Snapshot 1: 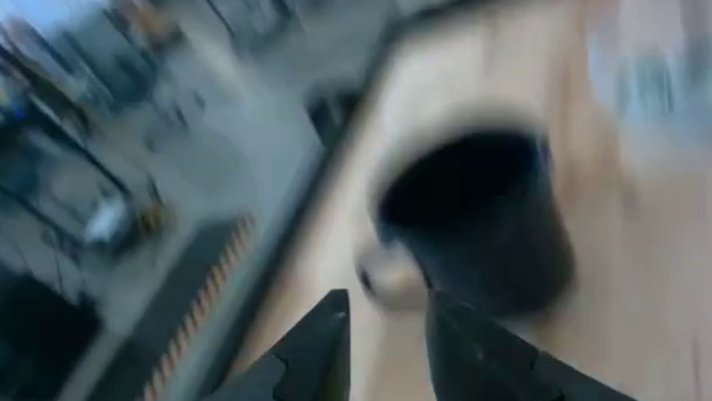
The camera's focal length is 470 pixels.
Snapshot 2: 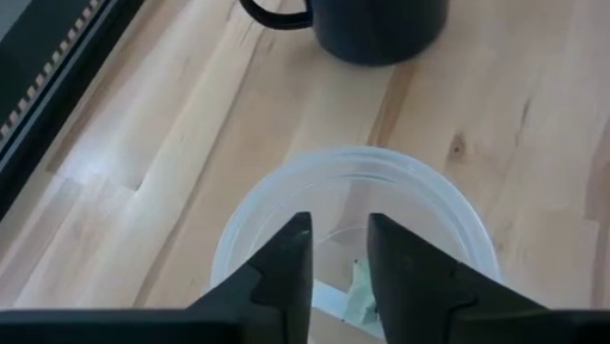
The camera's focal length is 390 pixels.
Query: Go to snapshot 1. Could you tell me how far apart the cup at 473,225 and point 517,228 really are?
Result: Around 0.02 metres
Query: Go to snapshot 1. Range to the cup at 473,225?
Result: Around 0.22 metres
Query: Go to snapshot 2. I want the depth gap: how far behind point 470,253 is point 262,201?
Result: Around 0.02 metres
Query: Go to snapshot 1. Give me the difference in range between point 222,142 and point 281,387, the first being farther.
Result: Around 2.96 metres
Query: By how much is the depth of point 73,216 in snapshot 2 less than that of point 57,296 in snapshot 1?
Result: 1.83 metres
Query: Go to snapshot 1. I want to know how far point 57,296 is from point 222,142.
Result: Around 1.34 metres
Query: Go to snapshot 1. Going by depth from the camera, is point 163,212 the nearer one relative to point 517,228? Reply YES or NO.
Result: NO
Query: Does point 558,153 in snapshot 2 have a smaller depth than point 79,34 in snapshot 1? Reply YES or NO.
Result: YES
